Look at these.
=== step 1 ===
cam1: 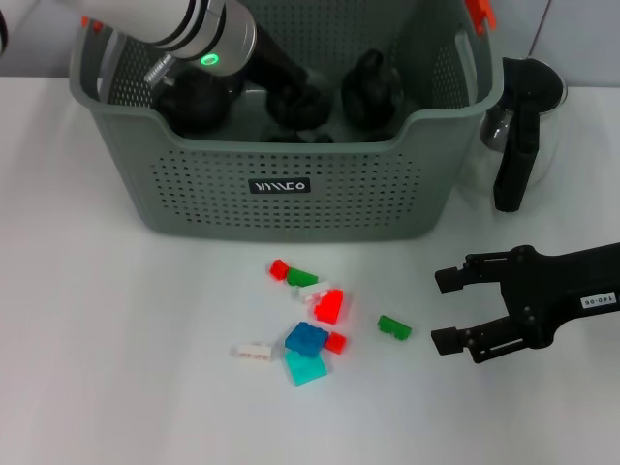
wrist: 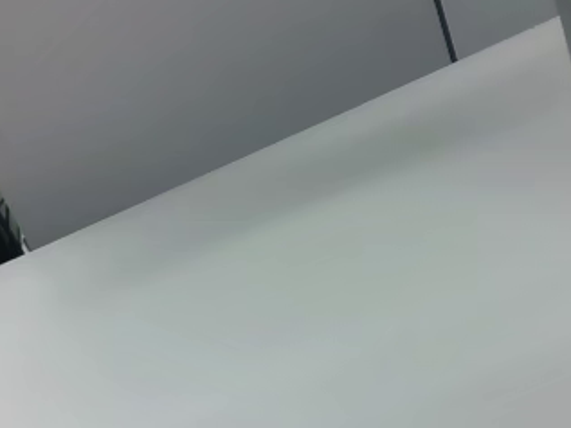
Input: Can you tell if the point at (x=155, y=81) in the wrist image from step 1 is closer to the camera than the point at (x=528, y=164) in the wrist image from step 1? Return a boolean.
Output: false
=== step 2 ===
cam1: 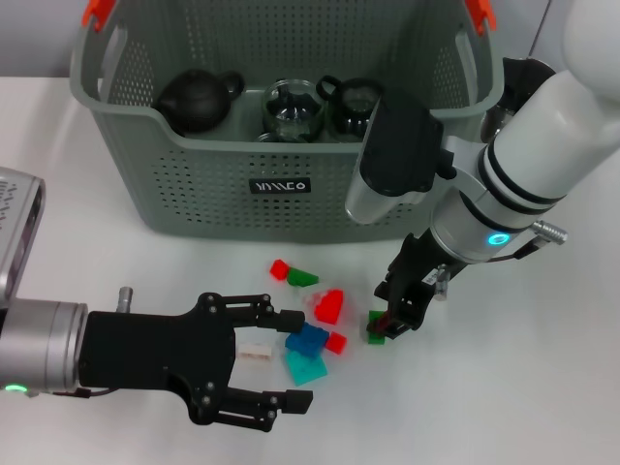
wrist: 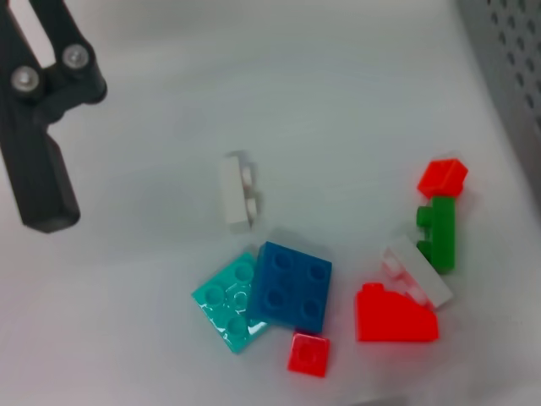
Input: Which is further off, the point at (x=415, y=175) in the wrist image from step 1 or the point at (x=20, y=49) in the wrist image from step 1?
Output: My answer is the point at (x=20, y=49) in the wrist image from step 1.
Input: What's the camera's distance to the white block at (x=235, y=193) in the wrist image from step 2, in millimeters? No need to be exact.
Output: About 232 mm from the camera.
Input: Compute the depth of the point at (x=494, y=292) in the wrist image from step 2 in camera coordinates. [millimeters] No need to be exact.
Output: Around 224 mm.
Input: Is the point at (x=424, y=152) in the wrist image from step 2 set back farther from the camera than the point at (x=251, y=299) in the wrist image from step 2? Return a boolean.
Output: true
